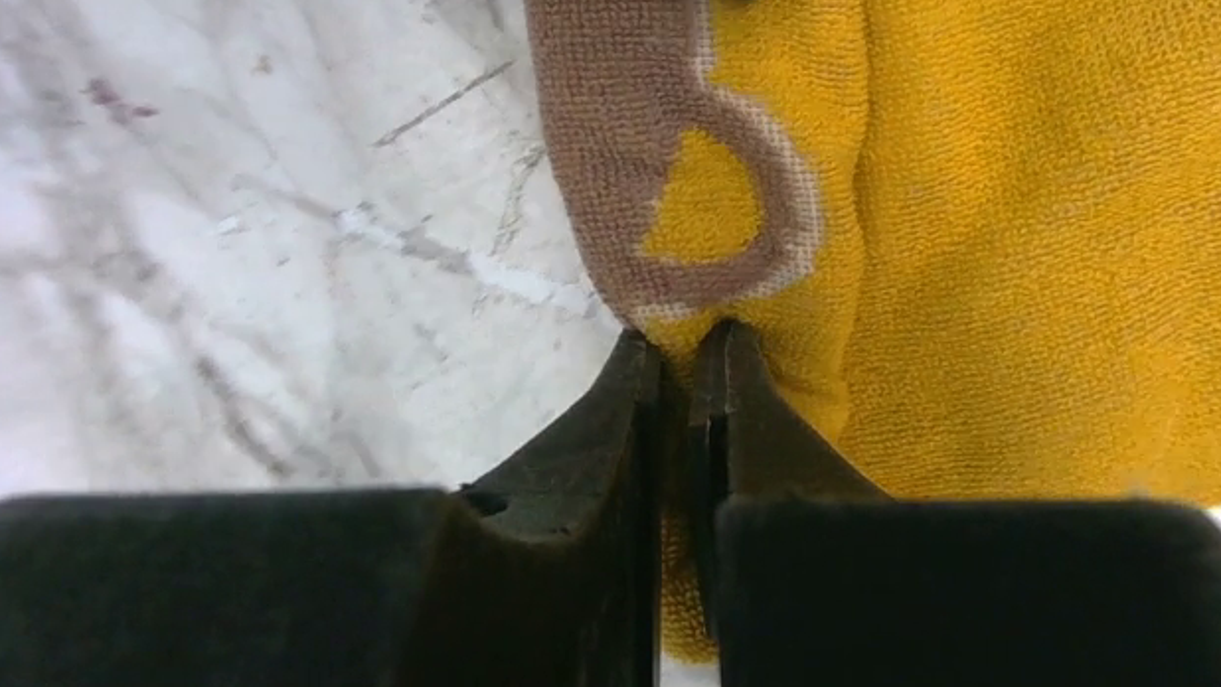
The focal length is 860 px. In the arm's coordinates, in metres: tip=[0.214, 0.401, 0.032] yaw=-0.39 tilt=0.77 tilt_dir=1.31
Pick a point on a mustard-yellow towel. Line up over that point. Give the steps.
Mustard-yellow towel: at (1099, 164)
Where the gripper would land: (706, 314)
Gap right in the picture: about 0.067 m
Gap up in the picture: about 0.030 m
Picture right, in the arm's axes = (cos(yaw), sin(yaw)) = (cos(-0.39), sin(-0.39)) = (0.925, -0.380)
Picture up, in the arm's axes = (-sin(yaw), cos(yaw)) = (0.380, 0.925)
Move = gap right * picture right + gap up * picture up = 0.067 * (0.925, -0.380) + 0.030 * (0.380, 0.925) = (0.073, 0.002) m
Goal = tip + move = (0.214, 0.401) + (0.073, 0.002) = (0.287, 0.403) m
Distance to move = sqrt(0.073^2 + 0.002^2) = 0.073 m
Lined up before the move (within 0.02 m)? 0.073 >= 0.02, so no
